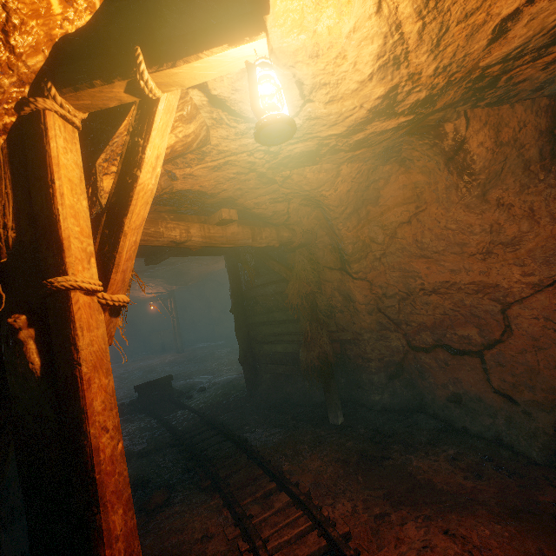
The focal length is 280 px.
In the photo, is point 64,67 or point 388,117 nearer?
point 64,67

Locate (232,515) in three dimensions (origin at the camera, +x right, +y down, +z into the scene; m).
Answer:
(-0.58, 3.02, 3.54)

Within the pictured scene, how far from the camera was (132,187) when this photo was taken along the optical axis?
5.55ft

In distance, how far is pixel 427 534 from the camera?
278cm

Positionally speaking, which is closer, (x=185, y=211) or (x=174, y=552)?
(x=174, y=552)

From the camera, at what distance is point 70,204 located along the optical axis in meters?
1.59

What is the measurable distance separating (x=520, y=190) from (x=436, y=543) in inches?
167

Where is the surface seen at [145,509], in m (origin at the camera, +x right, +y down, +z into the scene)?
(-1.85, 3.23, 3.88)

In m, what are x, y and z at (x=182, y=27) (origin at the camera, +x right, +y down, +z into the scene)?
(-0.62, -1.63, 1.81)

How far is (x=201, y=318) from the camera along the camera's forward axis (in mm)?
26656

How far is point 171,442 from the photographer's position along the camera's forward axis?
5965 mm

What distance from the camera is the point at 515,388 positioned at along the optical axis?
3924mm

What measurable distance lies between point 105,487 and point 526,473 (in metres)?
4.59

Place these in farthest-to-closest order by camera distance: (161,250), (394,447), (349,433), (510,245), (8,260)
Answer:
(161,250) → (349,433) → (394,447) → (510,245) → (8,260)

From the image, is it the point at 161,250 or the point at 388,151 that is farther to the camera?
the point at 161,250

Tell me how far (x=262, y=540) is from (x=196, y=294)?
23.5m

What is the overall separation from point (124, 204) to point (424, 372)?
541 centimetres

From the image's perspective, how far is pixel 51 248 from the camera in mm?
1519

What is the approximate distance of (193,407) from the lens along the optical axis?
789 centimetres

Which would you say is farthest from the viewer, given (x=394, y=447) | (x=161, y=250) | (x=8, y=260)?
(x=161, y=250)

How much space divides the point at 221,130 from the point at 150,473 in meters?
5.74

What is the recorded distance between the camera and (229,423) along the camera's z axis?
259 inches

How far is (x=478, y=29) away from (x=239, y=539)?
551 centimetres
